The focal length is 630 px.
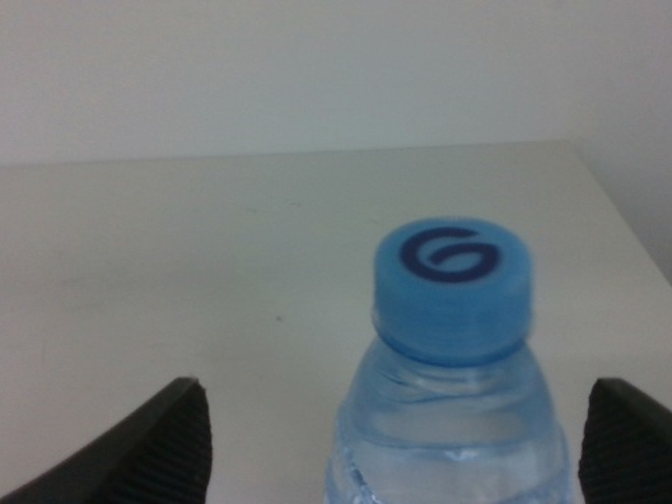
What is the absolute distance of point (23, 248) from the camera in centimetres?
43.3

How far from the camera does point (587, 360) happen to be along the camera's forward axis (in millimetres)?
319

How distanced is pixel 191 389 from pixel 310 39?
1.387ft

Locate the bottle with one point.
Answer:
(451,378)

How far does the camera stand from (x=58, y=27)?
0.483 meters

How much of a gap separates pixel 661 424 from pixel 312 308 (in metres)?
0.278

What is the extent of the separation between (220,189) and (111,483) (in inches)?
16.57

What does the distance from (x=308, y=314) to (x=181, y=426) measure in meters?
0.259

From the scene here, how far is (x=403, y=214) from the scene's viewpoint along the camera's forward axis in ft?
1.465

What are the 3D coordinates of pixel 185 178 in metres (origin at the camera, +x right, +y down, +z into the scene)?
(-0.119, -0.058, 0.507)

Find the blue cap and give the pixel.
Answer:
[454, 286]

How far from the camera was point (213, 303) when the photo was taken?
37.4cm

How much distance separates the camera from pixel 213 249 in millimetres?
421

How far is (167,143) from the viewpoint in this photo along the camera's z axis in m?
0.537

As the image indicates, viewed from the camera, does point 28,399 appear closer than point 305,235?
Yes

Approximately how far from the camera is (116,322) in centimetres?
36.3

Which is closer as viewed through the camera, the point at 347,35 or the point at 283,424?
the point at 283,424

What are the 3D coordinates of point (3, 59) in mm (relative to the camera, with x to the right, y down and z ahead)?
(-253, -147, 497)
